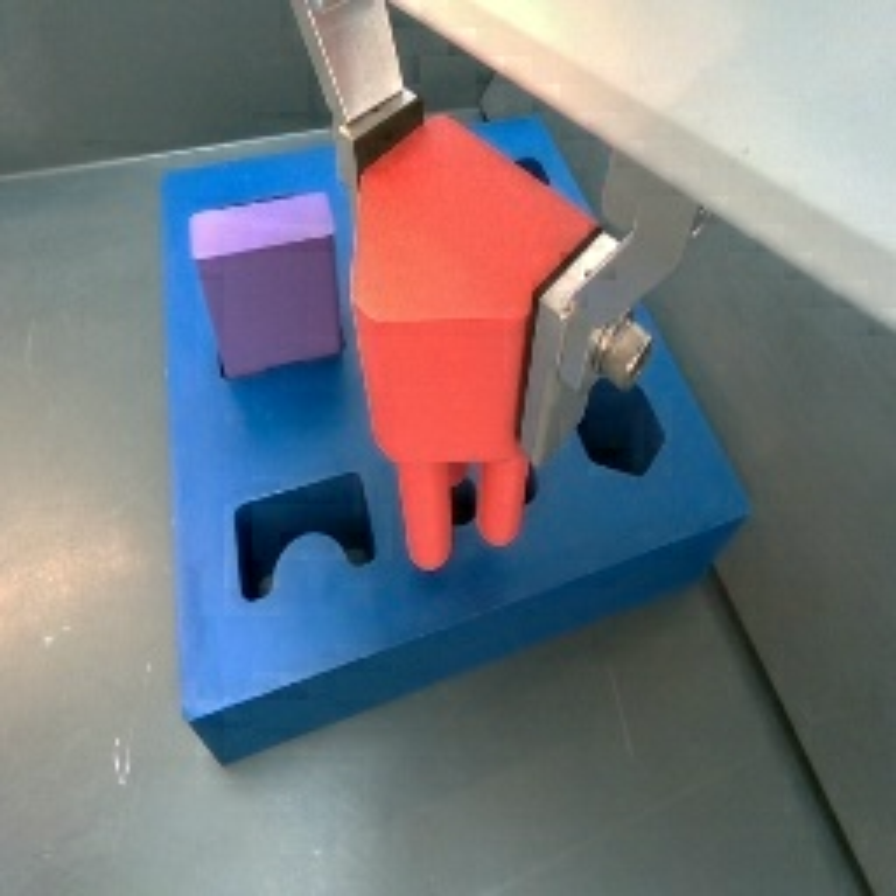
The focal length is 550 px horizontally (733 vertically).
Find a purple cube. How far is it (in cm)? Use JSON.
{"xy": [267, 267], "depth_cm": 21.0}
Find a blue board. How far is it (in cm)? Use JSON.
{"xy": [638, 505], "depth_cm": 22.7}
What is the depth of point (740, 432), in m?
0.267
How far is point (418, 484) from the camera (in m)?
0.152
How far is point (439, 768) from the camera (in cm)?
22.3
